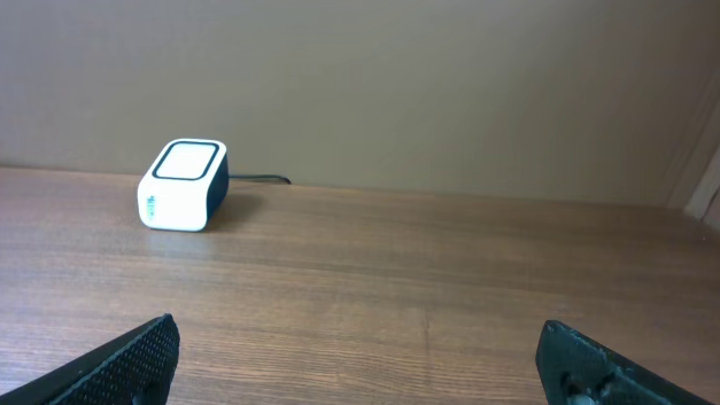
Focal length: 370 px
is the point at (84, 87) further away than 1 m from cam no
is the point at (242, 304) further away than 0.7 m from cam no
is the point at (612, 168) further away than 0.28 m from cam yes
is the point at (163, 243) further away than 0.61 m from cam no
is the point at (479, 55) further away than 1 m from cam no
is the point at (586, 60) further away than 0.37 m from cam yes
